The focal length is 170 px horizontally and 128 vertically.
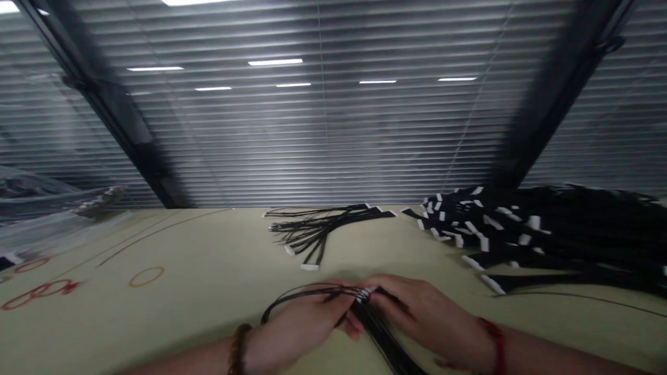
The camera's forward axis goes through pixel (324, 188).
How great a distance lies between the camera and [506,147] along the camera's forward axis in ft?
1.53

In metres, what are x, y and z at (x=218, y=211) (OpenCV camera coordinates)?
(-0.333, 0.094, 0.520)

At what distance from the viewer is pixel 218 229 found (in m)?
0.41

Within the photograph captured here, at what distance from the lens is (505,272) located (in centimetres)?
26.5

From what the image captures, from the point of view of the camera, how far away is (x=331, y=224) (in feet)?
1.39

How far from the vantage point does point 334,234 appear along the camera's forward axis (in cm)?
38.2

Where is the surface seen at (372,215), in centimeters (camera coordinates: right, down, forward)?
(13.1, 9.7, 45.9)

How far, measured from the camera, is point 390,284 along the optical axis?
192mm

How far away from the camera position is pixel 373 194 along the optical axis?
0.56m

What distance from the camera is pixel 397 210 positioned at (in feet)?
1.58

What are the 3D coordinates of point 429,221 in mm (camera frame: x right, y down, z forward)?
(246, 101, 387)

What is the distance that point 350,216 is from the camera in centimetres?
45.8
